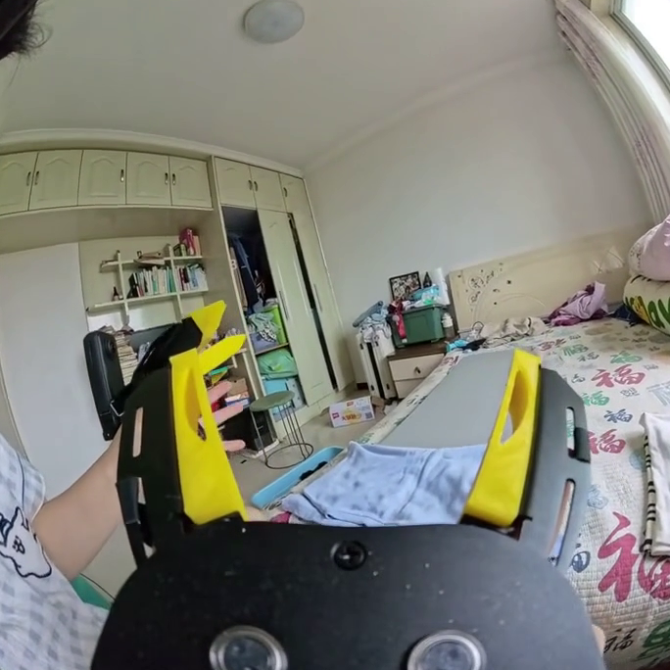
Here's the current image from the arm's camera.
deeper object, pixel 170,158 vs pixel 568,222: pixel 170,158
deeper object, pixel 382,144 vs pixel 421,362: pixel 382,144
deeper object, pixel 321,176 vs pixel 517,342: pixel 321,176
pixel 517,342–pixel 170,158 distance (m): 4.03
